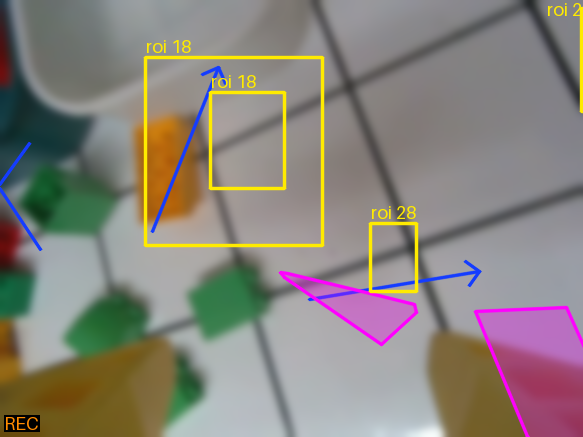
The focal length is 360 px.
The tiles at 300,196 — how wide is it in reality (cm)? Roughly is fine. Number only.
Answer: 9
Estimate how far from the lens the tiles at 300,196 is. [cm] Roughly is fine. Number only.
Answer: 21
